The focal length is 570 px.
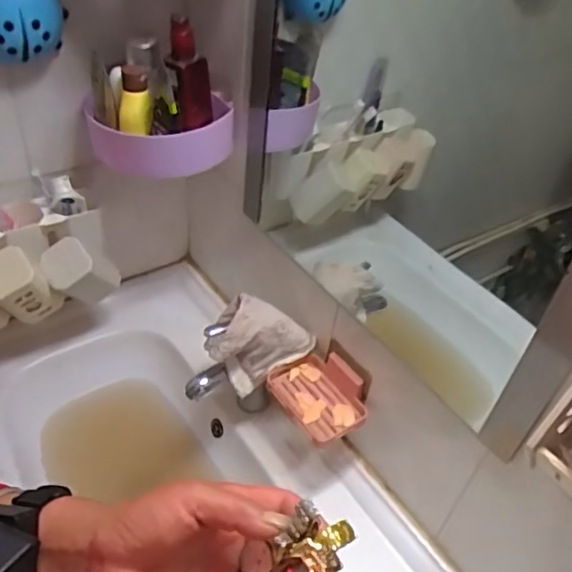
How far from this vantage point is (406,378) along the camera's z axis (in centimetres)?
70.7

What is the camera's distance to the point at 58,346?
0.915 meters

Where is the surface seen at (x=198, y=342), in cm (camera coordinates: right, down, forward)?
(-14.2, 9.2, 92.8)

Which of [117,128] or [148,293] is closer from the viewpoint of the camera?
[117,128]

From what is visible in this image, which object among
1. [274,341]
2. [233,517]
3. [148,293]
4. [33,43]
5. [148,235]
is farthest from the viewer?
[148,293]

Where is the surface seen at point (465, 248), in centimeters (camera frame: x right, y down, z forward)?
(54.3, -11.2, 172.4)

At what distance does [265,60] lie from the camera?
83.8 cm

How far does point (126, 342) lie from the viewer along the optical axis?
0.929m

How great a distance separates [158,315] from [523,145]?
4.291 feet

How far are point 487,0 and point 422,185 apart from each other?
0.374 m

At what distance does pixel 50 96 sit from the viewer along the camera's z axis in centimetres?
75.4

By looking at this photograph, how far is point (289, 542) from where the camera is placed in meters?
0.343

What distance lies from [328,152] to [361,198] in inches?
5.04

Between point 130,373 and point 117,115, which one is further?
point 130,373

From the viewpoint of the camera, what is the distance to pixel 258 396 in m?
0.879

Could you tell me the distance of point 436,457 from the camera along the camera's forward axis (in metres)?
0.753

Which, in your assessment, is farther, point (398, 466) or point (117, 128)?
point (398, 466)

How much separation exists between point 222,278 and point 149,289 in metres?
0.158

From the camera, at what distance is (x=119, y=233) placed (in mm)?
856

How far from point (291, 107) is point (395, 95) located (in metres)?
0.531

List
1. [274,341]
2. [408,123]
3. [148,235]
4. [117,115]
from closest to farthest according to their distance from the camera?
[117,115]
[274,341]
[148,235]
[408,123]

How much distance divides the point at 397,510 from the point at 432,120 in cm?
93.5

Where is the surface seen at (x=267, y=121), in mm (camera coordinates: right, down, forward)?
(-26, -227, 786)
